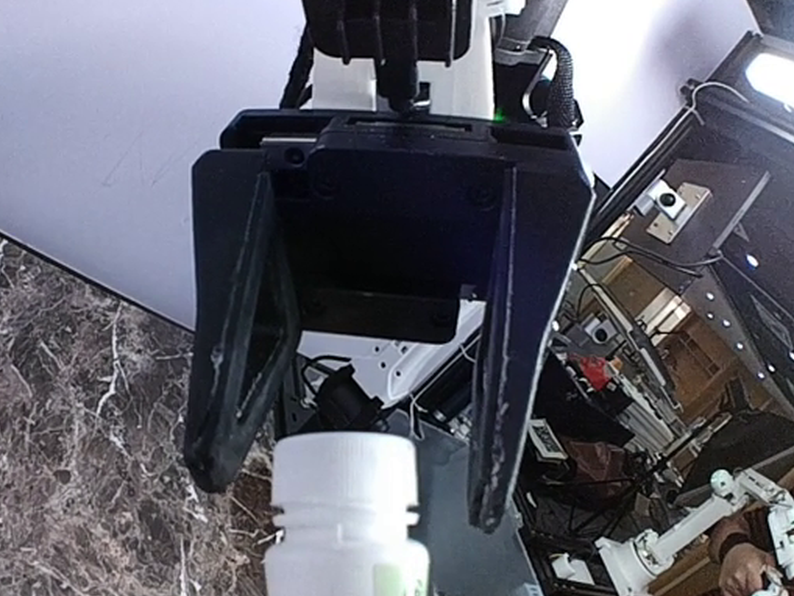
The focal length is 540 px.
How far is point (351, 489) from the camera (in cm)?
8.0
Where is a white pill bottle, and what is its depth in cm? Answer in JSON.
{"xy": [347, 574], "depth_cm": 7.5}
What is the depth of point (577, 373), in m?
3.737
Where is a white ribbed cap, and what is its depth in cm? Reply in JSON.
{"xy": [319, 468], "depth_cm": 8.2}
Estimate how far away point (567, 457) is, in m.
3.160
